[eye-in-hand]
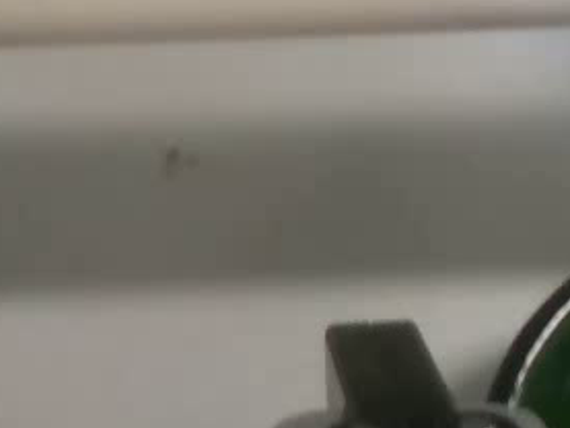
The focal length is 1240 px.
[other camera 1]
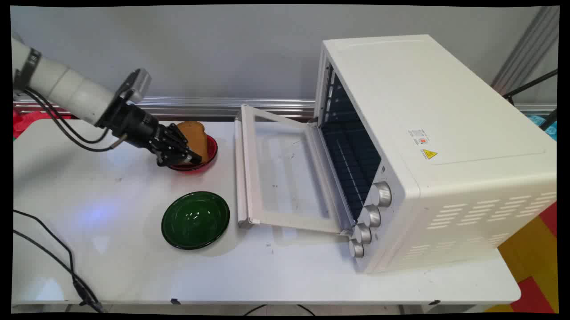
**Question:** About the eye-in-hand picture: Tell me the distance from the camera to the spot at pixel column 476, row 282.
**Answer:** 38.2 cm

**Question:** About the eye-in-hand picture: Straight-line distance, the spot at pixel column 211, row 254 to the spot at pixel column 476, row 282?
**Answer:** 8.0 cm

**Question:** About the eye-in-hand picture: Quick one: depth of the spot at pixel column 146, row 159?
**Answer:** 38.6 cm

